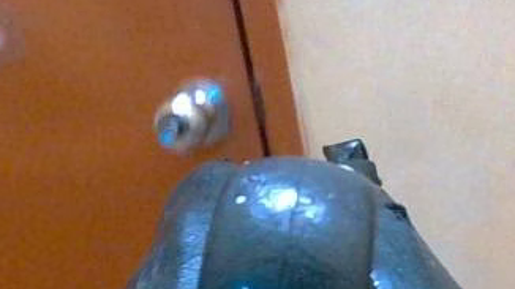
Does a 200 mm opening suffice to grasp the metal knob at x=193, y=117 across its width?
yep
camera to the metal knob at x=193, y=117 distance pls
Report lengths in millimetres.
The metal knob at x=193, y=117 appears at a camera distance of 538 mm.
